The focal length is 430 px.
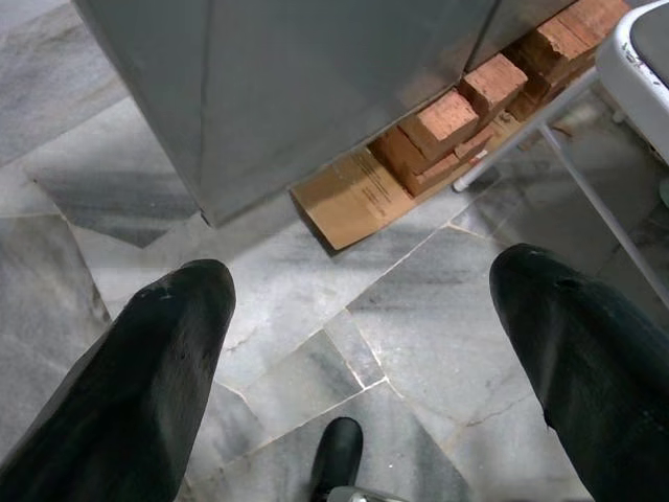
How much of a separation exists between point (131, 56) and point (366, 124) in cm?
33.4

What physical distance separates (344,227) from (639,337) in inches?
26.29

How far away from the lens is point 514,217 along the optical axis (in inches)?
30.79

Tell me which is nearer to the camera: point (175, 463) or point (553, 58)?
point (175, 463)

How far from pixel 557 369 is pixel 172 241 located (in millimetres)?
737

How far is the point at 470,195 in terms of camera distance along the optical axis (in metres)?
0.790

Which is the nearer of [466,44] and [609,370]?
[609,370]

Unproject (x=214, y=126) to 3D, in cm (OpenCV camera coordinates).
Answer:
(-11.0, -11.1, 37.5)

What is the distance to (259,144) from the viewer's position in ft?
1.448

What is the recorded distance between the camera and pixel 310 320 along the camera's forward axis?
2.301 ft

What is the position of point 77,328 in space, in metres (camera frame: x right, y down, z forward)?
(-0.422, 0.125, 0.680)

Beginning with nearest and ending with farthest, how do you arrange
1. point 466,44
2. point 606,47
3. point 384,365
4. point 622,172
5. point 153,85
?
point 153,85 < point 606,47 < point 466,44 < point 384,365 < point 622,172

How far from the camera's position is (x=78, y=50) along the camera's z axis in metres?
0.863

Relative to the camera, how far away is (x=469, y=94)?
0.652 metres

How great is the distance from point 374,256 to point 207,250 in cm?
29.0

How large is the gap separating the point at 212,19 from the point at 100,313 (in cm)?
57.3

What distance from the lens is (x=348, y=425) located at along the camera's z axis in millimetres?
646

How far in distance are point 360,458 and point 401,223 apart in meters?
0.393

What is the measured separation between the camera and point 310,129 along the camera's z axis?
476 mm

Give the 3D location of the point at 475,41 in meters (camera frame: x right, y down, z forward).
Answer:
(0.182, -0.280, 0.560)

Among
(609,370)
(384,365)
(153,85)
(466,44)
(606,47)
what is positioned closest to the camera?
(609,370)

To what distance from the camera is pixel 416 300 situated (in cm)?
72.2
